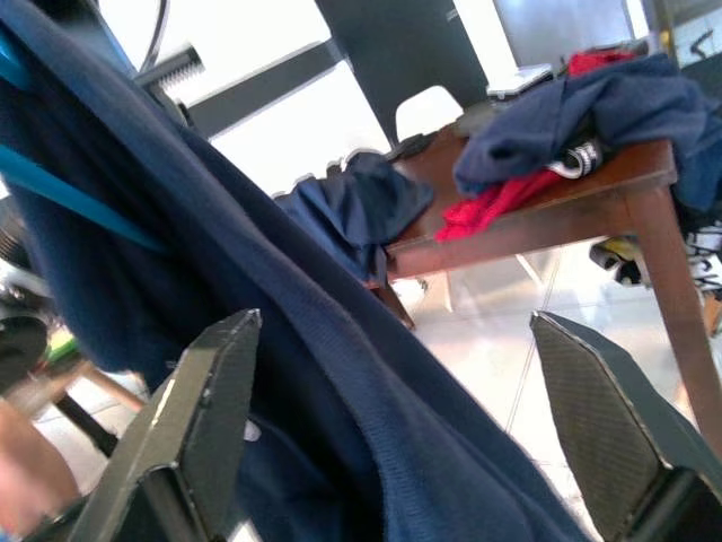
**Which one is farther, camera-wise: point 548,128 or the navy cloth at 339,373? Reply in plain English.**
Measured from the camera, the farther of point 548,128 and the navy cloth at 339,373 is point 548,128.

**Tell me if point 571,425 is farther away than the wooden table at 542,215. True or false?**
false

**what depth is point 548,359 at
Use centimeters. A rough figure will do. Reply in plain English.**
Relative to the camera, point 548,359 sits at a depth of 10 centimetres.

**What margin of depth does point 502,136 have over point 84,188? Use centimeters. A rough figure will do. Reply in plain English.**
Point 502,136 is farther from the camera than point 84,188 by 44 centimetres.

